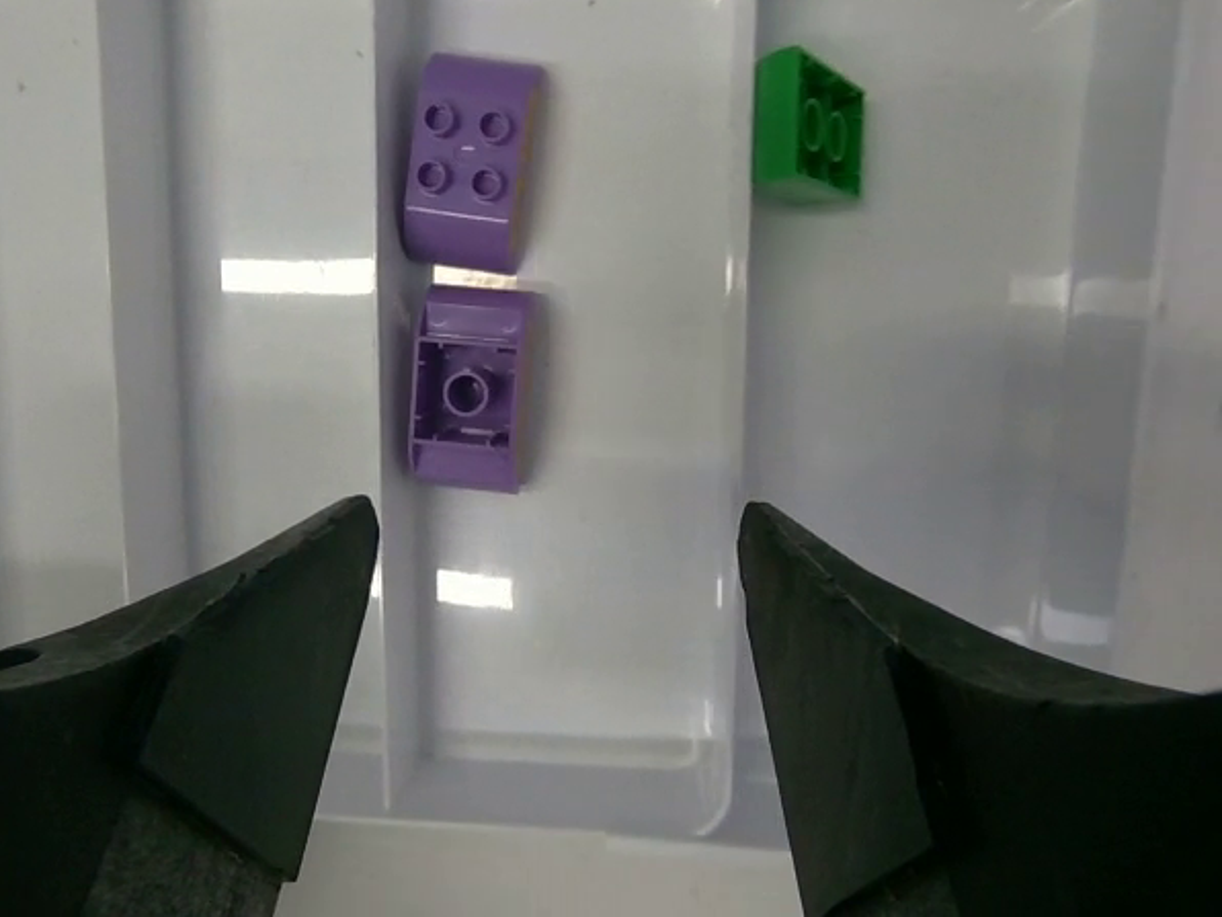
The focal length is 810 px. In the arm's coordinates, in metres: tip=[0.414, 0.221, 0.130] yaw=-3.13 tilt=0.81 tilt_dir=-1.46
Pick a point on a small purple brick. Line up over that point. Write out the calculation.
Small purple brick: at (464, 218)
Going straight down, the gripper lands at: (607, 455)
Gap right in the image ≈ -0.039 m
Gap up in the image ≈ 0.070 m
Image right, in the arm's axes = (cos(yaw), sin(yaw)) = (cos(-3.13), sin(-3.13)) = (-1.000, -0.012)
Image up, in the arm's axes = (-sin(yaw), cos(yaw)) = (0.012, -1.000)
Move = gap right × image right + gap up × image up = -0.039 × (-1.000, -0.012) + 0.070 × (0.012, -1.000) = (0.040, -0.070) m
Goal = tip + move = (0.414, 0.221) + (0.040, -0.070) = (0.454, 0.151) m
Distance to move = √(0.040² + (-0.070)²) = 0.081 m
Lined up before the move (within 0.02 m)? 0.081 ≥ 0.02, so no
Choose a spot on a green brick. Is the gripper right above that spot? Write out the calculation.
Green brick: at (804, 107)
Going straight down, the gripper lands at: (607, 455)
Gap right in the image ≈ 0.054 m
Gap up in the image ≈ 0.094 m
Image right, in the arm's axes = (cos(yaw), sin(yaw)) = (cos(-3.13), sin(-3.13)) = (-1.000, -0.012)
Image up, in the arm's axes = (-sin(yaw), cos(yaw)) = (0.012, -1.000)
Move = gap right × image right + gap up × image up = 0.054 × (-1.000, -0.012) + 0.094 × (0.012, -1.000) = (-0.053, -0.095) m
Goal = tip + move = (0.414, 0.221) + (-0.053, -0.095) = (0.361, 0.126) m
Distance to move = √((-0.053)² + (-0.095)²) = 0.109 m
Lined up (within 0.02 m)? 0.109 ≥ 0.02, so no
